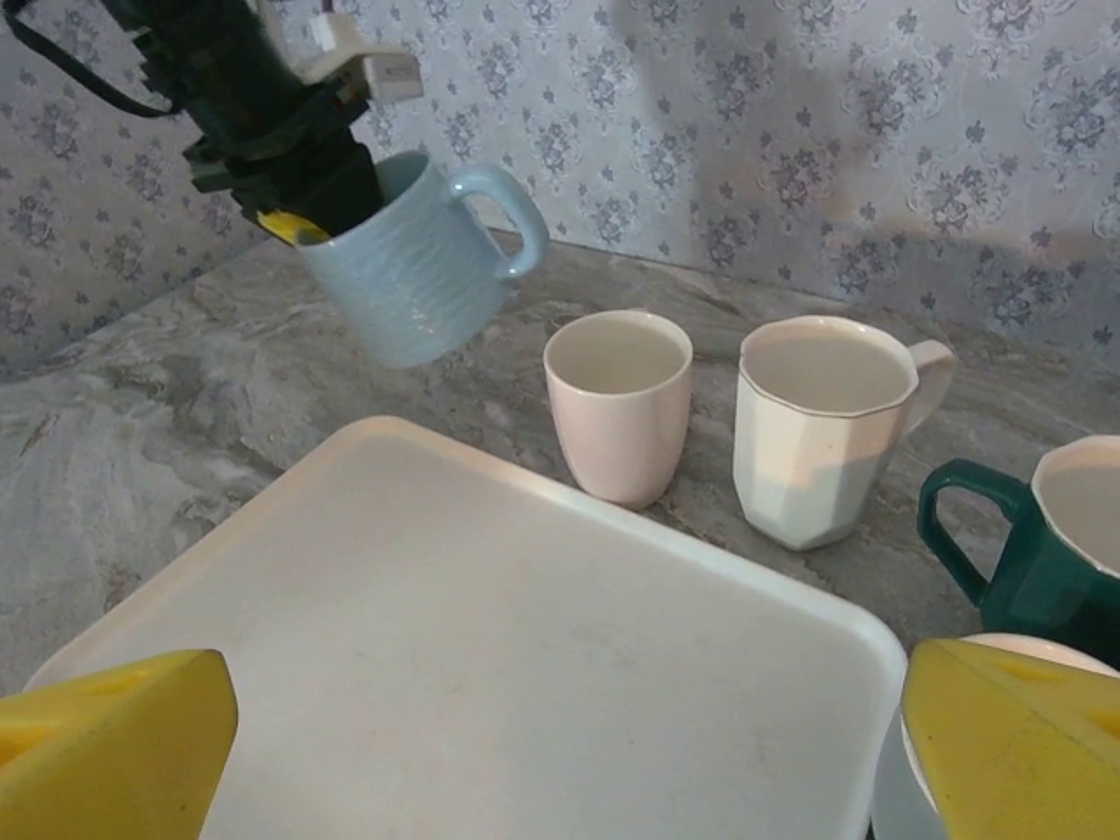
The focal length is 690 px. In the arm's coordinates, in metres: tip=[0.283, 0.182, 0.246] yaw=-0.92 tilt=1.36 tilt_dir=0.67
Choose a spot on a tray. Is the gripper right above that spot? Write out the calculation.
Tray: at (438, 665)
Spot straight below the gripper: below the picture
Offset right in the picture ≈ -0.086 m
Offset up in the picture ≈ 0.150 m
Picture right, in the arm's axes = (cos(yaw), sin(yaw)) = (cos(-0.92), sin(-0.92)) = (0.606, -0.796)
Picture up, in the arm's axes = (-sin(yaw), cos(yaw)) = (0.796, 0.606)
Move = offset right × picture right + offset up × picture up = -0.086 × (0.606, -0.796) + 0.150 × (0.796, 0.606) = (0.067, 0.159) m
Goal = tip + move = (0.283, 0.182) + (0.067, 0.159) = (0.350, 0.341) m
Distance to move = √(0.067² + 0.159²) = 0.173 m
Lined up (within 0.02 m)? 0.173 ≥ 0.02, so no
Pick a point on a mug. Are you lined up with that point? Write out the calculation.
Mug: at (420, 263)
Spot straight below the gripper: below the picture
Offset right in the picture ≈ -0.078 m
Offset up in the picture ≈ 0.279 m
Picture right, in the arm's axes = (cos(yaw), sin(yaw)) = (cos(-0.92), sin(-0.92)) = (0.606, -0.796)
Picture up, in the arm's axes = (-sin(yaw), cos(yaw)) = (0.796, 0.606)
Move = offset right × picture right + offset up × picture up = -0.078 × (0.606, -0.796) + 0.279 × (0.796, 0.606) = (0.175, 0.231) m
Goal = tip + move = (0.283, 0.182) + (0.175, 0.231) = (0.458, 0.413) m
Distance to move = √(0.175² + 0.231²) = 0.290 m
Lined up (within 0.02 m)? 0.290 ≥ 0.02, so no
